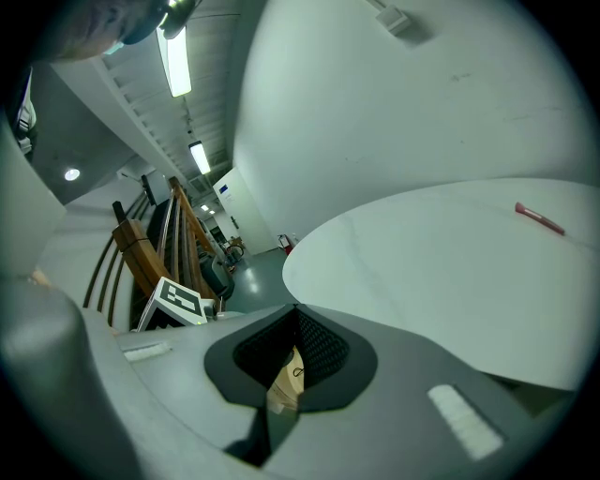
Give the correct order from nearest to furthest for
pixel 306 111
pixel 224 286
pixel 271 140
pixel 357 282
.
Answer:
pixel 357 282
pixel 306 111
pixel 271 140
pixel 224 286

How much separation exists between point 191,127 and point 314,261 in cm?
260.8

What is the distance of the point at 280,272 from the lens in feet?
6.972

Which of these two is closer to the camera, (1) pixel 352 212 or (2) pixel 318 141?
(1) pixel 352 212

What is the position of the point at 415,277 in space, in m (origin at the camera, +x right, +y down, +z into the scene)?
(0.159, 0.055, 0.155)

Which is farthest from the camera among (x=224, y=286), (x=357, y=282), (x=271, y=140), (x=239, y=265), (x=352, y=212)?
(x=239, y=265)

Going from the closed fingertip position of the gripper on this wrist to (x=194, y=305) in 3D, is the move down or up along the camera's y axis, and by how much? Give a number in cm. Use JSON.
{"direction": "down", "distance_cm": 2.7}

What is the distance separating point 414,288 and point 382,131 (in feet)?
1.916

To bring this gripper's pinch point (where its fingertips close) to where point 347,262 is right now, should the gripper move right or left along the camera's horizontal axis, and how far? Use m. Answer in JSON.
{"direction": "right", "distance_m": 0.104}

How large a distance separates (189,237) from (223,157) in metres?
2.045

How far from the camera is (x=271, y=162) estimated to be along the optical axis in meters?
1.328

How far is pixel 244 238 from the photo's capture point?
3.356 metres

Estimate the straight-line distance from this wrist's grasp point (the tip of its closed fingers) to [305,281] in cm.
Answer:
17.6

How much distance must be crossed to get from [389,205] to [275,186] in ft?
4.471

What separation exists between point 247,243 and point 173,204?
1860 mm

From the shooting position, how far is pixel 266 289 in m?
1.864

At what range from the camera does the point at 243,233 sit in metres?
3.296

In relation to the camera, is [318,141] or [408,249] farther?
[318,141]

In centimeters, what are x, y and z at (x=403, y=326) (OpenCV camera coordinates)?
(11.0, 9.4, 11.3)

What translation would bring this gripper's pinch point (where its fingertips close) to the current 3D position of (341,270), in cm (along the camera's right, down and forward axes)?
(8.9, 1.0, 15.0)

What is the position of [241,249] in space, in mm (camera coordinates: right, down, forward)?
(-1596, 366, 3835)

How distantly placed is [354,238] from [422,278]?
20.4 centimetres

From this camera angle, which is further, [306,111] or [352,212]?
[306,111]

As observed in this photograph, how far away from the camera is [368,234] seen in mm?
325

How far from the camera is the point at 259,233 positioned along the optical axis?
314.6 centimetres

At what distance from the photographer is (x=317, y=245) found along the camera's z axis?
418 mm

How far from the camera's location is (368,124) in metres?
0.453
